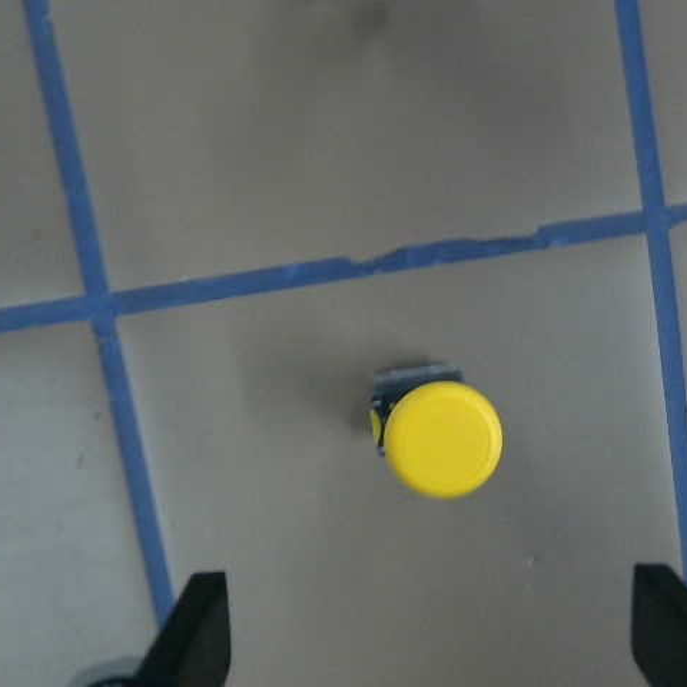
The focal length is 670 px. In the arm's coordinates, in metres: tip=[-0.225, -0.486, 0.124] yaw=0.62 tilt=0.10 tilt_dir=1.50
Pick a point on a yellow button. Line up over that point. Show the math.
Yellow button: pixel (441, 442)
Going straight down, the gripper lands at: (386, 466)
Offset right in the picture ≈ 0.012 m
Offset up in the picture ≈ 0.024 m
Picture right, in the arm's axes = (cos(yaw), sin(yaw)) = (cos(0.62), sin(0.62)) = (0.814, 0.581)
Picture up, in the arm's axes = (-sin(yaw), cos(yaw)) = (-0.581, 0.814)
Move = offset right × picture right + offset up × picture up = 0.012 × (0.814, 0.581) + 0.024 × (-0.581, 0.814) = (-0.004, 0.027) m
New position = tip + move = (-0.225, -0.486) + (-0.004, 0.027) = (-0.229, -0.459) m
Distance to move = √((-0.004)² + 0.027²) = 0.027 m
Lined up already (within 0.02 m)? 0.027 ≥ 0.02, so no
